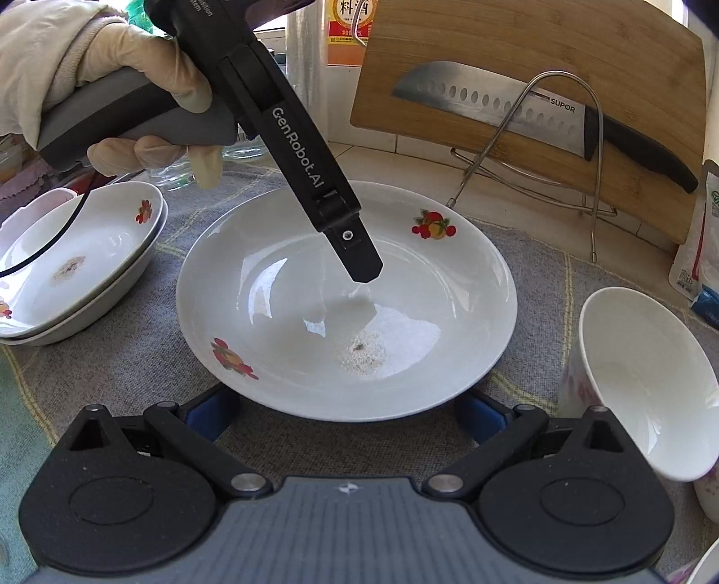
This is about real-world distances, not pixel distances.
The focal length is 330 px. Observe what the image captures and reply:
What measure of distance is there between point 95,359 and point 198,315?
0.267 feet

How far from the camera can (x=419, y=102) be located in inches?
9.96

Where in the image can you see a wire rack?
[530, 148]

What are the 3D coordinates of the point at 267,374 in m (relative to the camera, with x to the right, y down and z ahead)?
(-0.037, 0.031, 0.149)

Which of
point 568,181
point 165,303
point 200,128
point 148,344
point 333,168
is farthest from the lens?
point 568,181

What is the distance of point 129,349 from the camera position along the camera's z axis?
16.3 cm

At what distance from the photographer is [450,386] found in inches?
4.77

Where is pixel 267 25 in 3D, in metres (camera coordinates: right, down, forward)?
(-0.151, -0.530, 0.447)

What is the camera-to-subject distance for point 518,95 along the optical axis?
212 millimetres

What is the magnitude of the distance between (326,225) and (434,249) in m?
0.12

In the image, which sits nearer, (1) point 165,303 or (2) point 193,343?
(2) point 193,343

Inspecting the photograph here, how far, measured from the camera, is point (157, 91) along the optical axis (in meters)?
0.12

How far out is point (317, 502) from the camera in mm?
50

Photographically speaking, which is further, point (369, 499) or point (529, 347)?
point (529, 347)

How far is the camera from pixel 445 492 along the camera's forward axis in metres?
0.05

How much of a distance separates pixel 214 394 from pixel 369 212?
0.17m

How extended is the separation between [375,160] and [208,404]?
1.110 ft

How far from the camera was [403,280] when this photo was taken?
0.21 metres
